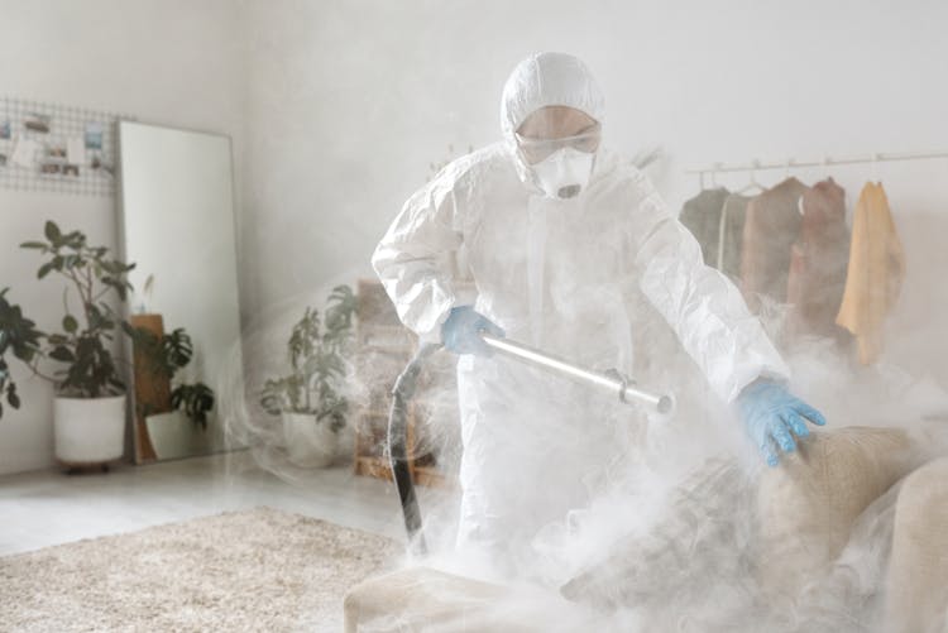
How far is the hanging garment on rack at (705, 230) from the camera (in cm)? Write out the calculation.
Opposite edges: (723, 187), (711, 265)
True size ~ 27.4 cm
Size in the image = sqrt((723 - 711)**2 + (265 - 187)**2) = 79 px
Focal length ~ 920 px
Depth = focal length * true size / size in the image = 920 * 27.4 / 79 = 319.1 cm
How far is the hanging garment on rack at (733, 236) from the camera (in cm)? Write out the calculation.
Opposite edges: (737, 193), (725, 274)
True size ~ 28.0 cm
Size in the image = sqrt((737 - 725)**2 + (274 - 193)**2) = 82 px
Depth = focal length * true size / size in the image = 920 * 28.0 / 82 = 314.1 cm
